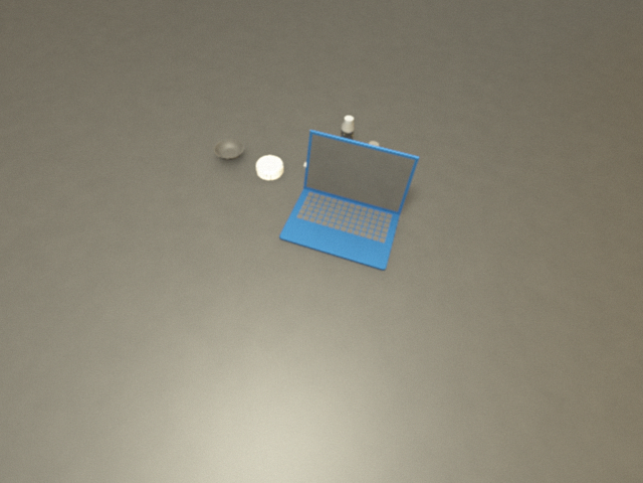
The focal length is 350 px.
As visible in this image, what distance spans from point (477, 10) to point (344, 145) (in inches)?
68.65

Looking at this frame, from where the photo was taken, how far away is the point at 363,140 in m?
1.256

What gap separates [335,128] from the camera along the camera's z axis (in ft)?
4.230

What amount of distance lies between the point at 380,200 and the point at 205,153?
61.2 cm

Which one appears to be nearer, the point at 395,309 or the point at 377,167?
the point at 395,309

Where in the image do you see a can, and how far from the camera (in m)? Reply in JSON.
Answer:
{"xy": [269, 167], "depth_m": 1.095}

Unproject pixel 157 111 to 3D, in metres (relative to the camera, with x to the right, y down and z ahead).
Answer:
(-0.616, -0.488, 1.294)

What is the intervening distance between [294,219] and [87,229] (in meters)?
0.574

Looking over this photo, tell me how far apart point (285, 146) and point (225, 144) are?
0.205m

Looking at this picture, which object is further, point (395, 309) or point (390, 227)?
point (390, 227)

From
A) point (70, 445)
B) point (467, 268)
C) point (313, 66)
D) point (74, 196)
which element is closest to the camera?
point (70, 445)

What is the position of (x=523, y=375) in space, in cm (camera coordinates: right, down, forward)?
(46.0, 30.5, 78.5)

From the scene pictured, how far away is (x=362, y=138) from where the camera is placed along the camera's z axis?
1262 millimetres

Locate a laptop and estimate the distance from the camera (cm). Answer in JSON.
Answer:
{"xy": [350, 199], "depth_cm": 105.5}

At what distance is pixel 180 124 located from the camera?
125.6 cm

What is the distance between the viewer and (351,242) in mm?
967

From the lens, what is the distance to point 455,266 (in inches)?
37.48

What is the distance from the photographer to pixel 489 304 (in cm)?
88.8

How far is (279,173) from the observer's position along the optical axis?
1106 mm
